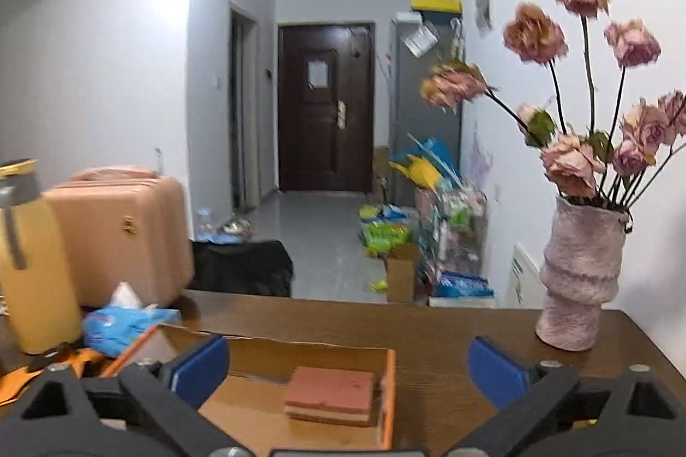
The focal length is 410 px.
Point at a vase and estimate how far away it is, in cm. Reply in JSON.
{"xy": [581, 275], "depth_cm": 53.0}
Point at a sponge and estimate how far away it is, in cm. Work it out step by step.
Pixel: (331, 395)
Edge pixels: (286, 392), (374, 399)
Span in the image = √((374 - 286)² + (399 - 392)²) = 88 px
Actual span ≈ 10.4 cm
Distance = focal length × actual span / span in the image = 410 × 10.4 / 88 = 48.5 cm
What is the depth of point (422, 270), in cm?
241.2
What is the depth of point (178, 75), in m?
2.537
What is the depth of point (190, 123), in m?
2.727
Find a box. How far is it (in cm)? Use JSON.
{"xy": [388, 400], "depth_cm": 40.0}
